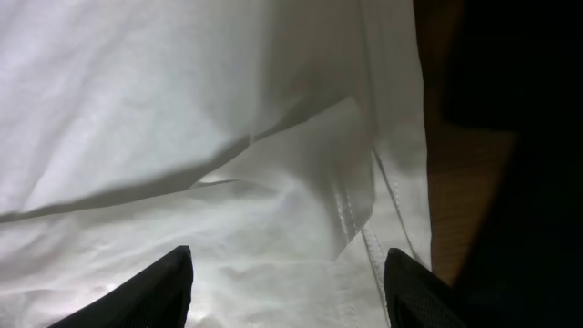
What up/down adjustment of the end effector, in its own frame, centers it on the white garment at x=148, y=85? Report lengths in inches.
up by 1.9in
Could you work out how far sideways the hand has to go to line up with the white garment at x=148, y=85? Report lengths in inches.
left by 2.5in
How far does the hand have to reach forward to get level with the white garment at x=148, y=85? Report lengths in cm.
6.2cm
